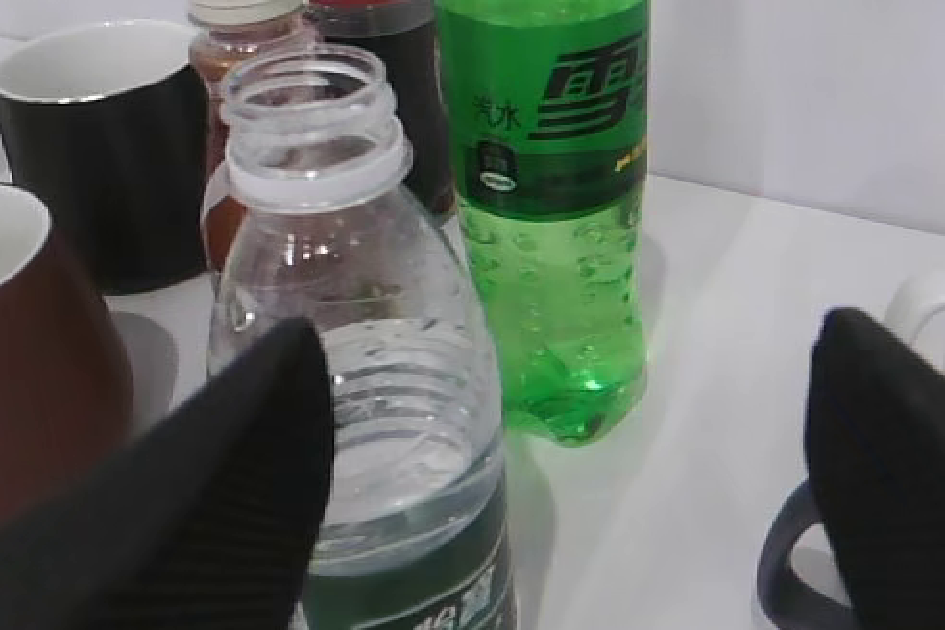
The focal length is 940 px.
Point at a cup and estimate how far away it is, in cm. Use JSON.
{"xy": [100, 106], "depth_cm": 35.8}
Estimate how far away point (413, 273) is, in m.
0.174
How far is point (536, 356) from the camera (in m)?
0.293
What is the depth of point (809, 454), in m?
0.120
